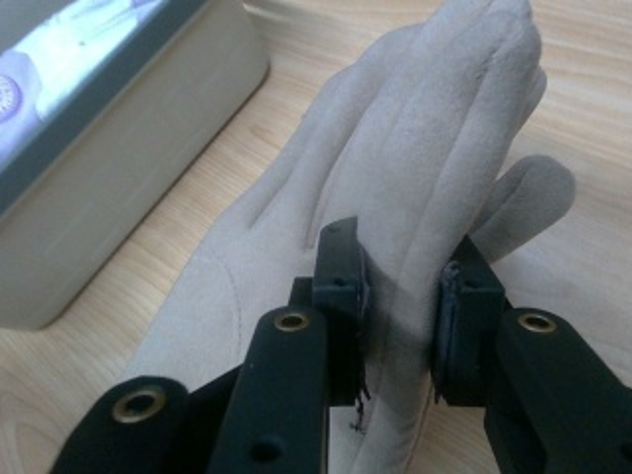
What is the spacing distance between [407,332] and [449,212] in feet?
0.085

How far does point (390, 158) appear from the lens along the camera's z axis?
8.6 cm

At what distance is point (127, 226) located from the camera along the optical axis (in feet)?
0.921

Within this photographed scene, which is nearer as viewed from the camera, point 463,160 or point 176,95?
point 463,160

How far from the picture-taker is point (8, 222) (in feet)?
0.738

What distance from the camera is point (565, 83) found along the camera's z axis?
222 mm

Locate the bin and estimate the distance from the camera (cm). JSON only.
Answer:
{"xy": [107, 168], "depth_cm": 24.9}

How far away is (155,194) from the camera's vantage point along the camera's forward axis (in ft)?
0.932

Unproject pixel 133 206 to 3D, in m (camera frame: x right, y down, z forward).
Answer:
(-0.113, -0.019, 0.276)

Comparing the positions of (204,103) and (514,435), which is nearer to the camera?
(514,435)

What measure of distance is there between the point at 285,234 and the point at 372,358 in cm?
5.8

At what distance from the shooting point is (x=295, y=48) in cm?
31.0

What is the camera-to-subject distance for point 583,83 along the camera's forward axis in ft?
0.716

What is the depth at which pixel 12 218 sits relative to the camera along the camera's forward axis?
225mm

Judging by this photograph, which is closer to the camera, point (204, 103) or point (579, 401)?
point (579, 401)

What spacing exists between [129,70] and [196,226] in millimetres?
94

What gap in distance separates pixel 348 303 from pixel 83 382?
0.235 metres

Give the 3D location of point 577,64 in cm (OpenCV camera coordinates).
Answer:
(14.4, -9.5, 22.4)
